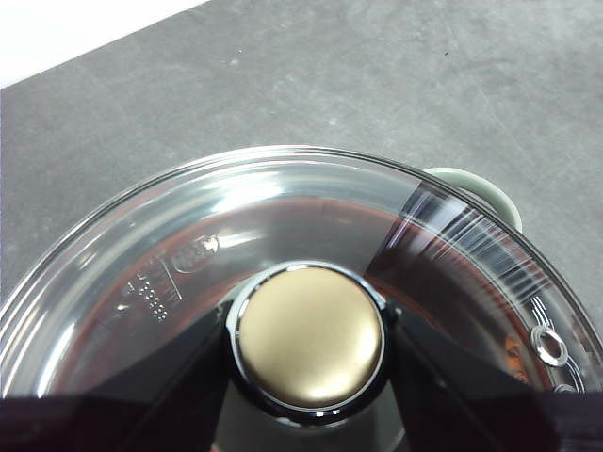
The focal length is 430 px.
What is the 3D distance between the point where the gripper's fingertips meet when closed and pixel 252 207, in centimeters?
7.8

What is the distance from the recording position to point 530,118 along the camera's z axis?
45.1cm

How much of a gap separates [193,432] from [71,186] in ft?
1.225

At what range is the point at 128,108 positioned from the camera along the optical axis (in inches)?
17.99

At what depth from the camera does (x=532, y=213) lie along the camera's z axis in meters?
0.383

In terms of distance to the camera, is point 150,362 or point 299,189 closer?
point 150,362

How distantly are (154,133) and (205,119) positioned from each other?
0.176 ft

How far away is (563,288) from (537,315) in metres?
0.017

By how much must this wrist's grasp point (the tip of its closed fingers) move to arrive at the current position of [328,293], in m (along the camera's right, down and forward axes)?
(0.005, -0.010, -0.023)

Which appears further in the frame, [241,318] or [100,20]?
[100,20]

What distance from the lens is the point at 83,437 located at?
54 millimetres

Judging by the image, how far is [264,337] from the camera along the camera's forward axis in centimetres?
10.3

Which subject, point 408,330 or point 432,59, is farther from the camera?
point 432,59

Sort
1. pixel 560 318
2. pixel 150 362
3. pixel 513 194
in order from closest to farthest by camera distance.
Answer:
1. pixel 150 362
2. pixel 560 318
3. pixel 513 194

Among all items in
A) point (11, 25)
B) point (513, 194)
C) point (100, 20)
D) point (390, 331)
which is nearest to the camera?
point (390, 331)

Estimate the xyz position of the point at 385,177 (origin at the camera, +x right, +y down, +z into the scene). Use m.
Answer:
(0.037, -0.024, 0.204)

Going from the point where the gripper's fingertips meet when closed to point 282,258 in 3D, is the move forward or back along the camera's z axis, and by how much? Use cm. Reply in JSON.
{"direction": "forward", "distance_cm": 6.2}

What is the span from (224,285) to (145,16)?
0.489 m

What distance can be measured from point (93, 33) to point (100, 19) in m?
0.019

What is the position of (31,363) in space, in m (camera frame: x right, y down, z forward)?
(-0.099, 0.049, 0.153)

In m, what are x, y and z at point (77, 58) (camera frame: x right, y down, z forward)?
(-0.275, -0.200, 0.512)

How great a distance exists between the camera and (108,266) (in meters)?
0.173

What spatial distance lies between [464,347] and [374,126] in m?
0.303

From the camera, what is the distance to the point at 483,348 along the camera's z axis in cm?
18.0

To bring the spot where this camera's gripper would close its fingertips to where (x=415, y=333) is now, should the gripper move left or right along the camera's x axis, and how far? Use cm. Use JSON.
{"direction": "right", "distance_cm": 2.6}

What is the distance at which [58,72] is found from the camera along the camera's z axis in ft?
1.632

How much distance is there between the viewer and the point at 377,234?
0.651 feet
